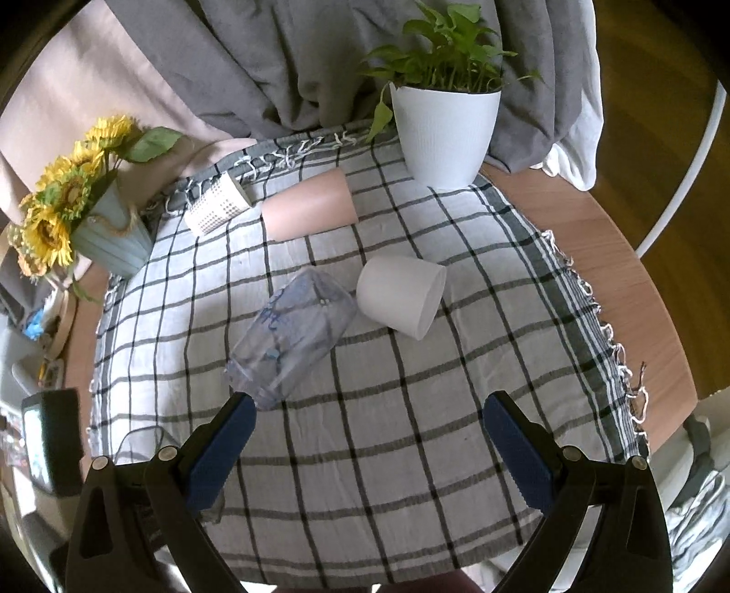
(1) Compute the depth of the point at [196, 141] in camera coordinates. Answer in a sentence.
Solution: The point at [196, 141] is at a depth of 15.1 in.
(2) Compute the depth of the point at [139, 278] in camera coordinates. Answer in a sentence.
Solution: The point at [139, 278] is at a depth of 14.2 in.
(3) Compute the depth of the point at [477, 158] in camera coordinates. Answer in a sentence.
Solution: The point at [477, 158] is at a depth of 12.2 in.
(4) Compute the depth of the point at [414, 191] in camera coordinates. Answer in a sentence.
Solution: The point at [414, 191] is at a depth of 14.2 in.
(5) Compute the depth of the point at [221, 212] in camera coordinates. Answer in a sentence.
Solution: The point at [221, 212] is at a depth of 13.7 in.
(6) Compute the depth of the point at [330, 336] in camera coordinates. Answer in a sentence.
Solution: The point at [330, 336] is at a depth of 9.0 in.
